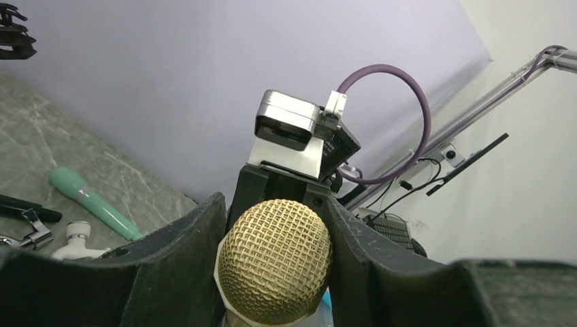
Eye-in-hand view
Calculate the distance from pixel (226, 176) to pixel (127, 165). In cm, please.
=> 26.7
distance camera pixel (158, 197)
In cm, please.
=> 78.8
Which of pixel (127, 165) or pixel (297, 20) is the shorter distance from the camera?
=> pixel (297, 20)
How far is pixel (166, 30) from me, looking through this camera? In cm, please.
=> 68.0
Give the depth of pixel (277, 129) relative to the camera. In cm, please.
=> 22.1
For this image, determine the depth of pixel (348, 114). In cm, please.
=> 78.2
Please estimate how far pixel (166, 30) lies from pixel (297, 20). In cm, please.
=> 30.5
